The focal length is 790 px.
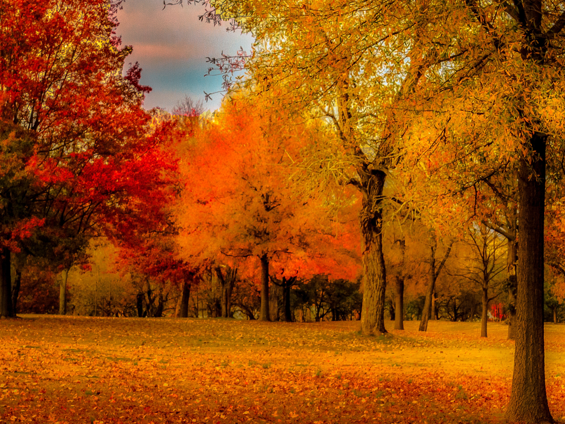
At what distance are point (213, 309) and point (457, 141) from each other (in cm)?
5262

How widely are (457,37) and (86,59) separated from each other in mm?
18156

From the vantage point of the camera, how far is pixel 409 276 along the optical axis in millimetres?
47827

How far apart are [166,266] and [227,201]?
520 inches

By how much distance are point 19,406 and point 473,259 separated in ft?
125

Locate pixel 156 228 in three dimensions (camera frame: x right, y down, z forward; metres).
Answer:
(-4.76, 0.61, 30.32)

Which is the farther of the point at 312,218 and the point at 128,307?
the point at 128,307

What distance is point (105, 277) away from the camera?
51.9 metres

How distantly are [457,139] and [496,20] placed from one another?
5.33 feet

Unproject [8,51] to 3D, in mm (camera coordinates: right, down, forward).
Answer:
(-8644, -5098, 25090)

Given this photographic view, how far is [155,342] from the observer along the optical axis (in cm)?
2238

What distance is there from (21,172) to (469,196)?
49.3 feet

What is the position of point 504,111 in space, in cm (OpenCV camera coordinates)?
(250, -113, 873)

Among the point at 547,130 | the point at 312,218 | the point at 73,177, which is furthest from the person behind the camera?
the point at 312,218

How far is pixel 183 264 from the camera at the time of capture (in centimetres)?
4359

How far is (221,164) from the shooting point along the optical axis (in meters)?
33.9

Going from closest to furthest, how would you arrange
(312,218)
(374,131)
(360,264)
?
(374,131), (312,218), (360,264)

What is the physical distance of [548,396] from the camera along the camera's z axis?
14.4 m

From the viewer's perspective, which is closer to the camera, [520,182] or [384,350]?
[520,182]

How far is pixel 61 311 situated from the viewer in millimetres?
48952

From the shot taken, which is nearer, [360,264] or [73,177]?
[73,177]

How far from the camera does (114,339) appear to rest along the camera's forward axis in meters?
22.5

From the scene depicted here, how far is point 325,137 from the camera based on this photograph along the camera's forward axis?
72.5ft
